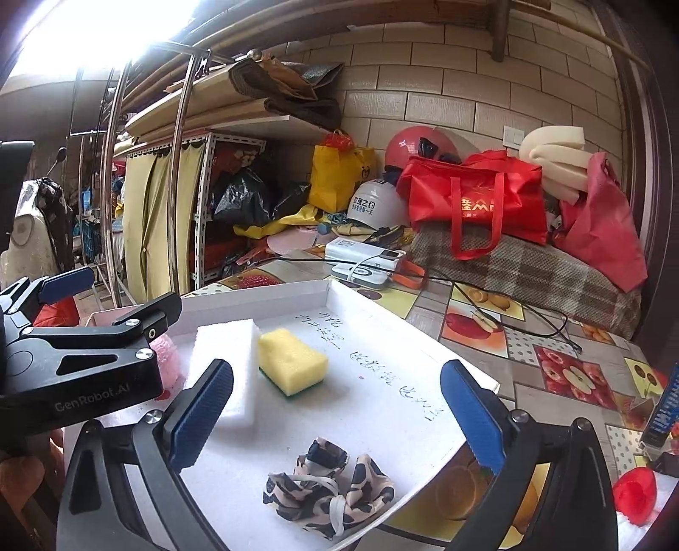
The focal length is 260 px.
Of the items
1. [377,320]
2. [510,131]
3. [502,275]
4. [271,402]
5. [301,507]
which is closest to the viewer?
[301,507]

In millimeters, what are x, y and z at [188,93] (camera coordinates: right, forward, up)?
(-442, 523, 582)

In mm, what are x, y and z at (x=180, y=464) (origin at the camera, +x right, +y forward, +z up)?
(-49, 57, -55)

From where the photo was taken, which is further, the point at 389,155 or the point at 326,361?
the point at 389,155

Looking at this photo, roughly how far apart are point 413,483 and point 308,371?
0.118 meters

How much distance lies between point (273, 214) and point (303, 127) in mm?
316

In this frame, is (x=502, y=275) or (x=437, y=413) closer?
(x=437, y=413)

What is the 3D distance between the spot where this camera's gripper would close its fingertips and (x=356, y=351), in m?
0.148

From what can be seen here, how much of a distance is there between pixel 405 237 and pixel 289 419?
0.660 metres

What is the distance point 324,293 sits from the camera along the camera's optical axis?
34.6cm

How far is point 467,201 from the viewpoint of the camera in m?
0.547

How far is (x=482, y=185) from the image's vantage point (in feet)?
1.762

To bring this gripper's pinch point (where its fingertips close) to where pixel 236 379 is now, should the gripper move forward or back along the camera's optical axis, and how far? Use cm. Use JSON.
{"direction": "forward", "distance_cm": 3.4}

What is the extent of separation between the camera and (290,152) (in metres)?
1.068

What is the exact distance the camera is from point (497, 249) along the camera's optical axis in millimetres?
552

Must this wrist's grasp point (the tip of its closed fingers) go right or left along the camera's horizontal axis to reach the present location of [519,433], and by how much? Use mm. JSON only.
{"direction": "right", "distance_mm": 56}

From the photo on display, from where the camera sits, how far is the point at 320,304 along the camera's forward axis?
348 millimetres

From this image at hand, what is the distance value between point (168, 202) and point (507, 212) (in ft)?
3.016

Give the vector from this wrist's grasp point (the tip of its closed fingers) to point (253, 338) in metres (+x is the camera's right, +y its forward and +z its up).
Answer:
(-0.068, 0.074, -0.005)

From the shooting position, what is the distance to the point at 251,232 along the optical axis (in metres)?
0.997

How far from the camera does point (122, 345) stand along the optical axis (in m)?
0.081

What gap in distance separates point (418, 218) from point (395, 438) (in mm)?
557

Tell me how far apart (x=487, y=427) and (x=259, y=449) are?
145 millimetres

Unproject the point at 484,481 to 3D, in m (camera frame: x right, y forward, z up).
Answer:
(0.111, 0.132, -0.145)

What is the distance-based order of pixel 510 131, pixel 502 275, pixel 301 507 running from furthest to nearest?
pixel 510 131 > pixel 502 275 > pixel 301 507

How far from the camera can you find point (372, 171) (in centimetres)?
85.5
